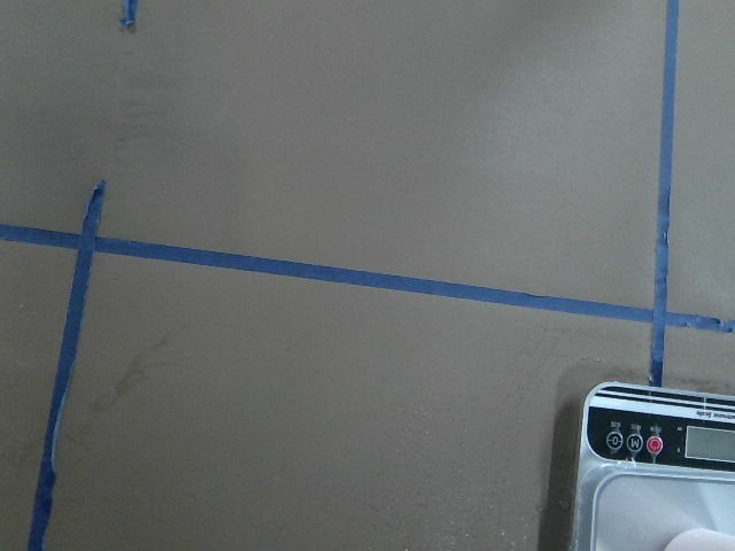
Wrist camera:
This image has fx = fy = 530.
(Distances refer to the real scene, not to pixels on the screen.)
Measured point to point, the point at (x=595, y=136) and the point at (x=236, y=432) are 33.4 centimeters apart.
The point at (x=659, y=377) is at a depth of 39.0 centimeters.
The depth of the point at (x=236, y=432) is 34.8 centimeters.
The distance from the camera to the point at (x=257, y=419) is 35.0 centimeters.
